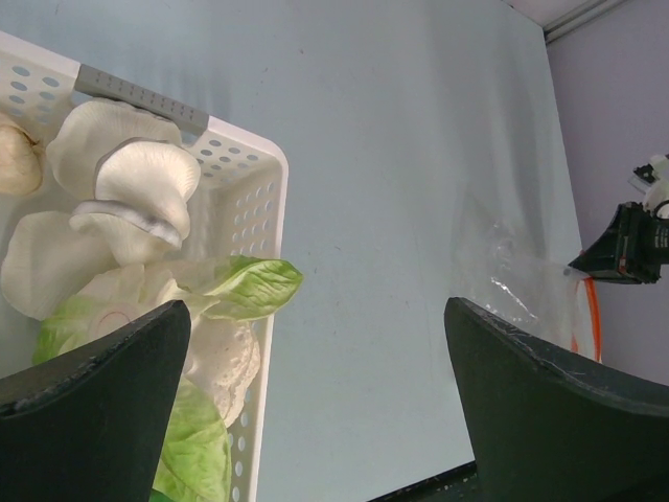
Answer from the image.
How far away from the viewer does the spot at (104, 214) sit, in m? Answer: 0.240 m.
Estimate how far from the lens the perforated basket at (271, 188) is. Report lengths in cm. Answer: 33.4 cm.
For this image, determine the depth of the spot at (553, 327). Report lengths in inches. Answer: 27.2 in.
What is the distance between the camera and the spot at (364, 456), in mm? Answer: 431 mm.
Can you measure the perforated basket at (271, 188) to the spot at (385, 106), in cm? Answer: 26.5 cm.
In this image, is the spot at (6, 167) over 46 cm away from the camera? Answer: No.
